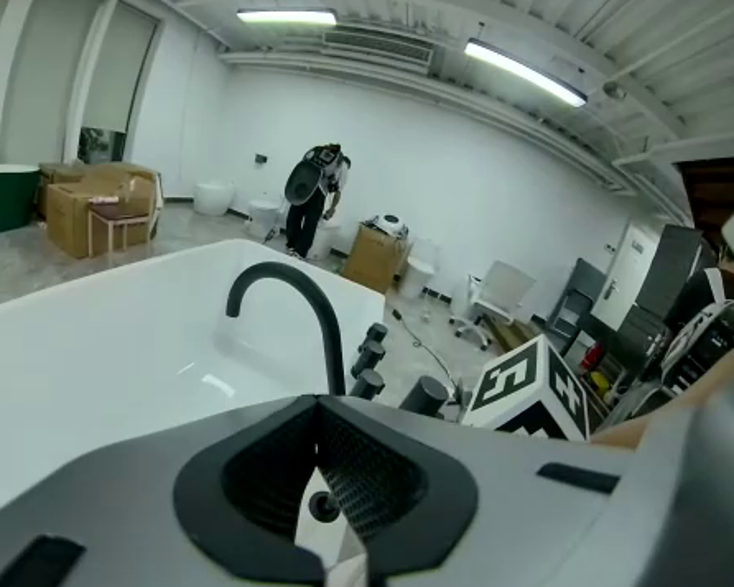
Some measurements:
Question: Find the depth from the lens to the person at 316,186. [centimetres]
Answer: 223.9 centimetres.

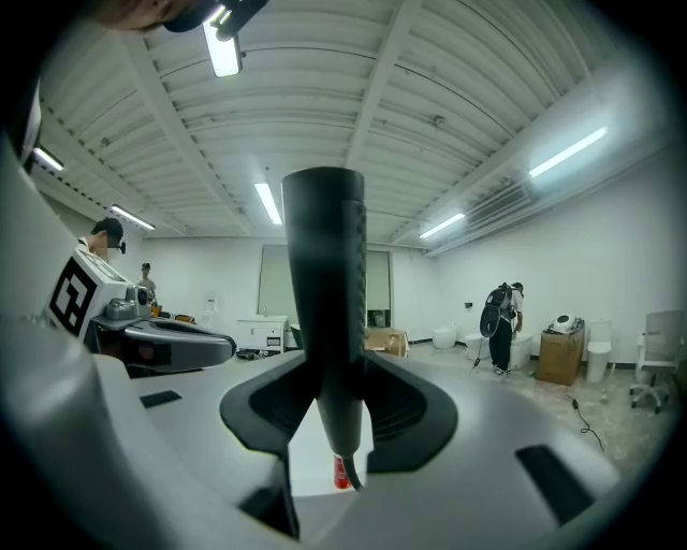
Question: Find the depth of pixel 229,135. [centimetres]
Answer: 129.7 centimetres.

